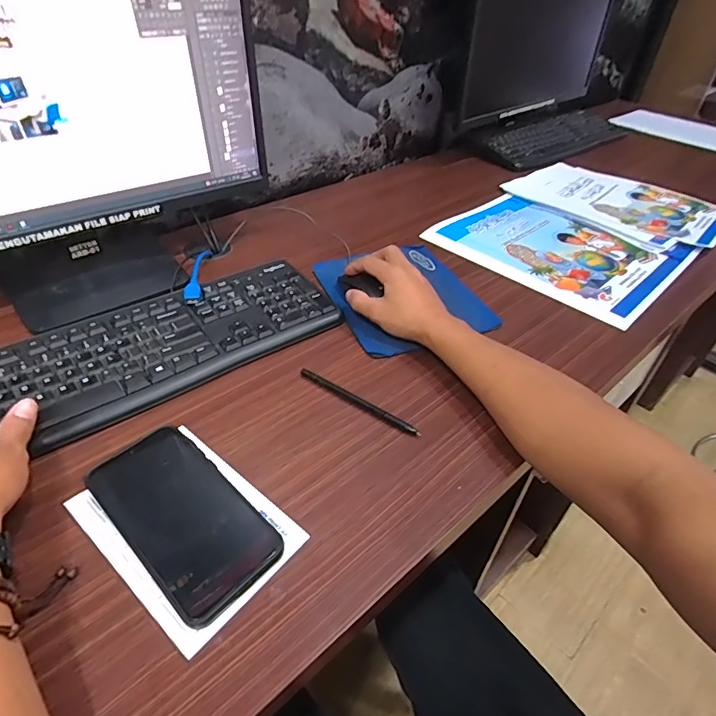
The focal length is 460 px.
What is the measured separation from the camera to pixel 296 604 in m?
0.312

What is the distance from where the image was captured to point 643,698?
0.943m

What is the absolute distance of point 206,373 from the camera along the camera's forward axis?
0.469 m

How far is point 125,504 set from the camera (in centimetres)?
34.8

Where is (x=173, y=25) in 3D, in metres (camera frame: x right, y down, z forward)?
(-0.199, -0.357, 0.501)

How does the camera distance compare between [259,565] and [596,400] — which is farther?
[596,400]

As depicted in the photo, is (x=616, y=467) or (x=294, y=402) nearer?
(x=616, y=467)

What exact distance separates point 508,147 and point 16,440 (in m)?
0.992

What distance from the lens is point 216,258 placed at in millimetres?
668

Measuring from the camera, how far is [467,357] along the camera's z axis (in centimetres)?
45.2

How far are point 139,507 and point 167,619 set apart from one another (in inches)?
3.31

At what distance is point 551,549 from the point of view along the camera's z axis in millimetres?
1135

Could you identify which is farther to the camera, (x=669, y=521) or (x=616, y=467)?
(x=616, y=467)

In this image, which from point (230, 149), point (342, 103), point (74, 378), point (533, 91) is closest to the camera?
point (74, 378)

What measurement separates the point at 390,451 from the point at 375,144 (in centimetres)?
73.6

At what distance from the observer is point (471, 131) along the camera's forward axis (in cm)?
102.3

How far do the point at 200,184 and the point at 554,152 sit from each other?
85.7 centimetres

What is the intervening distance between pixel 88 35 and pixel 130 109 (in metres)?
0.072

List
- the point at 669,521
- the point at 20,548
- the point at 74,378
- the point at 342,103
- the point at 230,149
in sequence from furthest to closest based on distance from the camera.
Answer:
the point at 342,103, the point at 230,149, the point at 74,378, the point at 20,548, the point at 669,521

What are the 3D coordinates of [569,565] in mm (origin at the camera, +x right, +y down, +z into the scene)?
(514, 506, 1115)

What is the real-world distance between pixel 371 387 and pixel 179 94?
40.9 centimetres

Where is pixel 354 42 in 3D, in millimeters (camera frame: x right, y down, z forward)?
(-5, -537, 792)

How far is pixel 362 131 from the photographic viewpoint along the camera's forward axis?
0.903m
